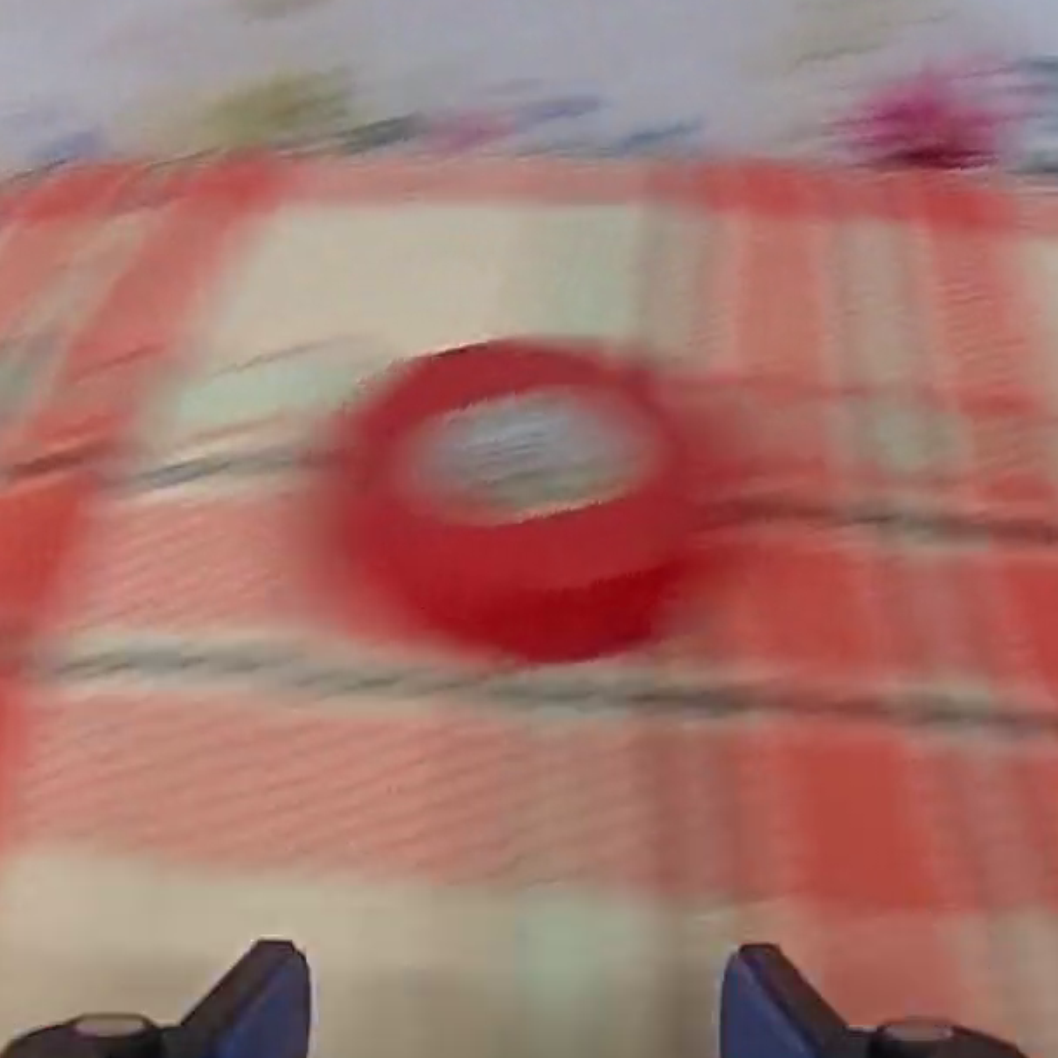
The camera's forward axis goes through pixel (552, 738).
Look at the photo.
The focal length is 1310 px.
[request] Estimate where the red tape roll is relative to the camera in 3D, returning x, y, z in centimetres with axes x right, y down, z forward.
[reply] (0.2, -3.0, 21.5)
